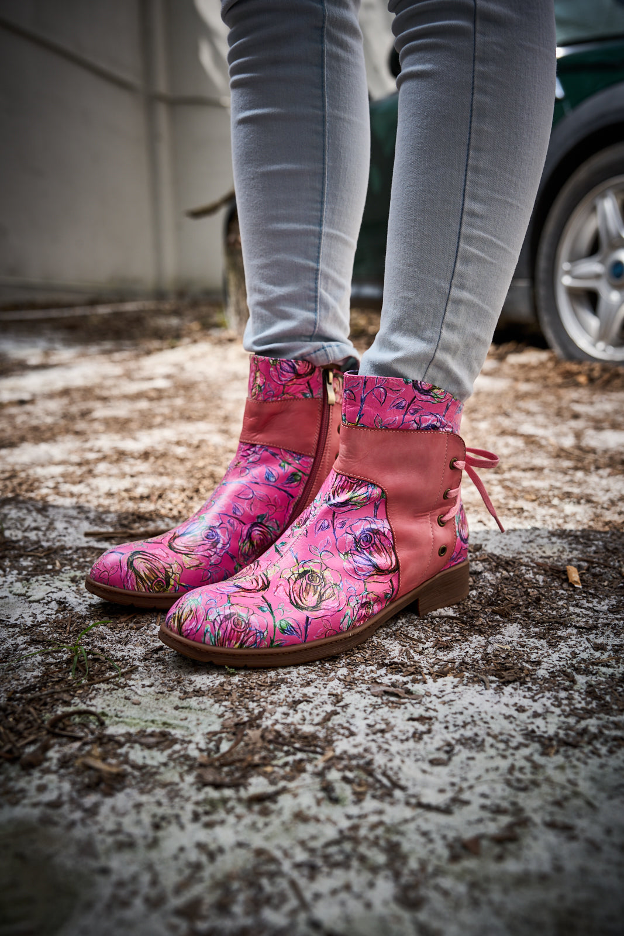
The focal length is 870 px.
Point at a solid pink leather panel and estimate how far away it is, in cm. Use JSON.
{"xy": [409, 489], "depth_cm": 69.8}
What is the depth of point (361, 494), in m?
0.696
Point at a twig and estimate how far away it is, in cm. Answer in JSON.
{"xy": [69, 715], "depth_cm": 59.5}
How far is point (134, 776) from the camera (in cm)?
54.2
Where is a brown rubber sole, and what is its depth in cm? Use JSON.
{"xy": [338, 644], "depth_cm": 66.6}
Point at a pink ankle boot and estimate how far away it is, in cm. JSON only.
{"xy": [351, 540], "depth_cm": 69.3}
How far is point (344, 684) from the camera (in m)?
0.634
